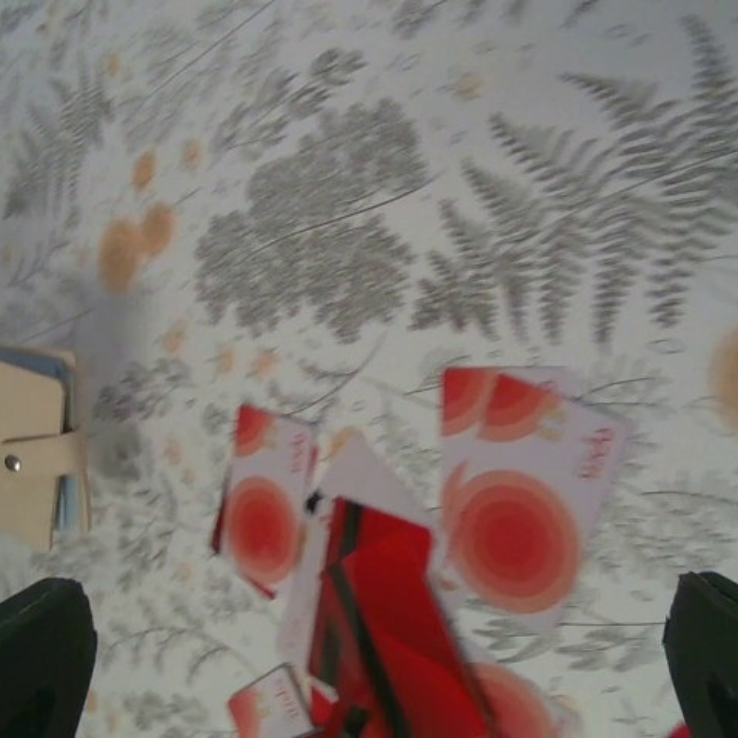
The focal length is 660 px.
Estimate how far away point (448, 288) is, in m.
0.268
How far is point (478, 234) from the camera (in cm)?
25.9
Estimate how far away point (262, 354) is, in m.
0.333
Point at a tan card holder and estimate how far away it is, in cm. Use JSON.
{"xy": [14, 452], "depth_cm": 36.0}
